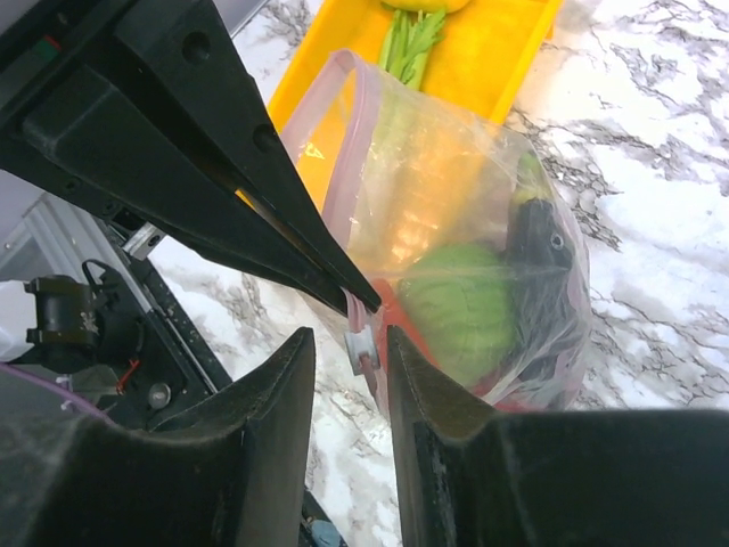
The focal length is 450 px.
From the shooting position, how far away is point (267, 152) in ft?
0.442

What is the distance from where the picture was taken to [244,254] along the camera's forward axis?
143 mm

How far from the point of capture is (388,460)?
428 mm

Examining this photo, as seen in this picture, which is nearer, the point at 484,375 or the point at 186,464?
the point at 186,464

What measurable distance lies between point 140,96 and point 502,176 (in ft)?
0.719

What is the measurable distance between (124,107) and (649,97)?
489mm

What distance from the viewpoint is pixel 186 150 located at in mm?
123

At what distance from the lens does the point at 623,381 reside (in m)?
0.386

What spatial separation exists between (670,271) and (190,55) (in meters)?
0.426

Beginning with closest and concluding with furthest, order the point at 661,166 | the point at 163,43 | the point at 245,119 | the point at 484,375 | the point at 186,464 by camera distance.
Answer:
the point at 186,464 < the point at 163,43 < the point at 245,119 < the point at 484,375 < the point at 661,166

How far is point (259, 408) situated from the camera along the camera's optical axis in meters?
0.081

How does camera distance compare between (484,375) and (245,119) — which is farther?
(484,375)

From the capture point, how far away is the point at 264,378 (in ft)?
0.322

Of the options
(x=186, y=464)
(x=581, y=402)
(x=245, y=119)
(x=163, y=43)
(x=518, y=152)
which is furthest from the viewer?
(x=581, y=402)

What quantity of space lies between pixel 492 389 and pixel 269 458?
0.702 ft

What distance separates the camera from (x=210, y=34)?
10.8 centimetres

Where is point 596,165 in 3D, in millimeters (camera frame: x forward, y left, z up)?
(434, -223, 108)

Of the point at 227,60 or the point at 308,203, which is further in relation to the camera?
the point at 308,203

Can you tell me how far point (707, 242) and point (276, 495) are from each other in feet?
1.470

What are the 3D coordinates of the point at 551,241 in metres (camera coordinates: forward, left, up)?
(0.263, -0.109, 0.021)

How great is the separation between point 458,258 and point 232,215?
0.169 metres

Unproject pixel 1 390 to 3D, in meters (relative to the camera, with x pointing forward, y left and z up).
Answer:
(0.584, 0.483, -0.151)

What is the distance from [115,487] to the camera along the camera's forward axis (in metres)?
0.038

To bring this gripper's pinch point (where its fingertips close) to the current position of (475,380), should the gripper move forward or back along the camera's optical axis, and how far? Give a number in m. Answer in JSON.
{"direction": "forward", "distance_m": 0.117}

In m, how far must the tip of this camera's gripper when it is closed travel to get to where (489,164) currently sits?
0.175

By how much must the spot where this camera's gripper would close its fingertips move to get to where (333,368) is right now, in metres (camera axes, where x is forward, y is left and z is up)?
(0.316, 0.030, -0.077)

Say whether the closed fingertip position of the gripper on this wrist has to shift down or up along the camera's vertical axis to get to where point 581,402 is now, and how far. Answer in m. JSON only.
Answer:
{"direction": "down", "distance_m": 0.092}
